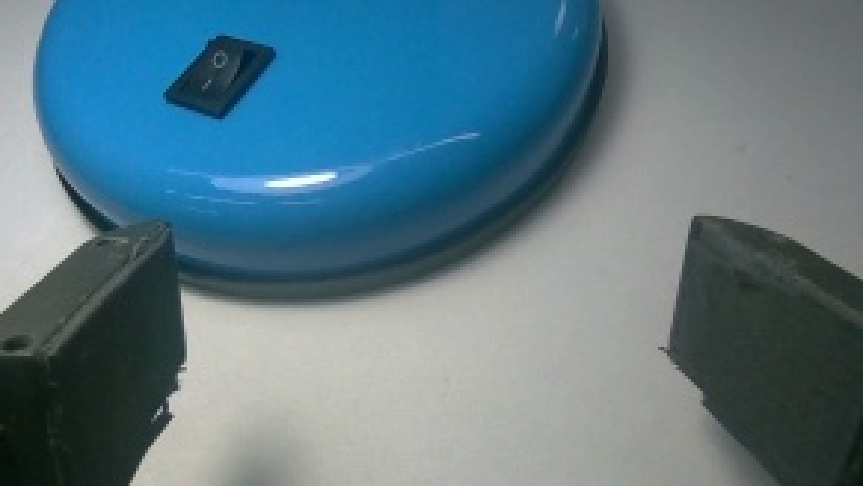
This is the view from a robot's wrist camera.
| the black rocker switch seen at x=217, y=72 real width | 2 cm |
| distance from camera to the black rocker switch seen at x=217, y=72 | 14 cm |
